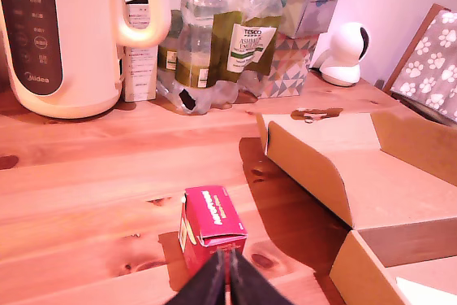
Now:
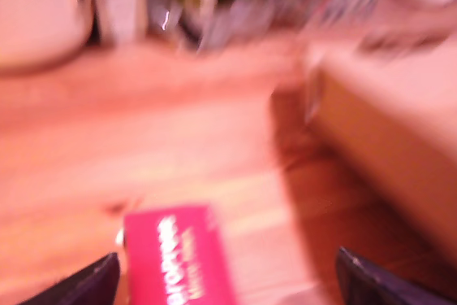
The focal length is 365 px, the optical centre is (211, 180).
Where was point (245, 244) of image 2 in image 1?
hidden
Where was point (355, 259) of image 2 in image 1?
on the gripper
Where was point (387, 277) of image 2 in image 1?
on the gripper
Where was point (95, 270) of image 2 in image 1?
on the gripper
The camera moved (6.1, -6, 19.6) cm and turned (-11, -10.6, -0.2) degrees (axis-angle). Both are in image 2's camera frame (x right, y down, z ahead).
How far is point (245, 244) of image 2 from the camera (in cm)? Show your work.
Match in image 1: hidden, so can't triangulate
Depth by eye ~ 19.7 cm
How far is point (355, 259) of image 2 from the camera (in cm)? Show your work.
Match in image 1: it moves with the camera, so can't triangulate
Depth by eye ~ 11.6 cm
